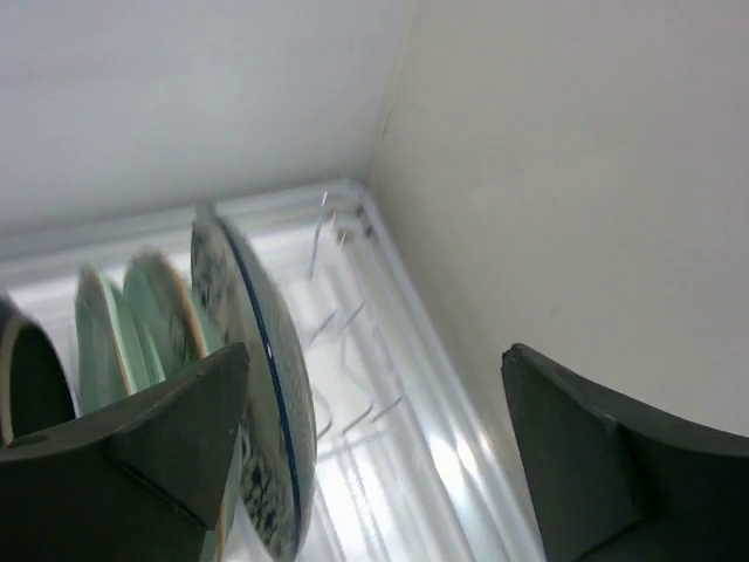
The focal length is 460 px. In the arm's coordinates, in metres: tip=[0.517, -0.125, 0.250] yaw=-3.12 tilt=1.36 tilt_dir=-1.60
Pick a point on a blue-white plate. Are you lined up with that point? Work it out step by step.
Blue-white plate: pixel (279, 398)
Going straight down, the gripper lands at: (307, 464)
Error right in the image ≈ -0.029 m
Error up in the image ≈ 0.000 m
Image right, in the arm's axes = (cos(yaw), sin(yaw)) = (cos(-3.12), sin(-3.12)) = (-1.000, -0.022)
Image up, in the arm's axes = (-sin(yaw), cos(yaw)) = (0.022, -1.000)
Move = error right × image right + error up × image up = -0.029 × (-1.000, -0.022) + 0.000 × (0.022, -1.000) = (0.029, 0.001) m
Target = tip + move = (0.517, -0.125) + (0.029, 0.001) = (0.546, -0.124) m
Length of the move = √(0.029² + 0.001²) = 0.029 m
Lined up (within 0.02 m)? 0.029 ≥ 0.02, so no
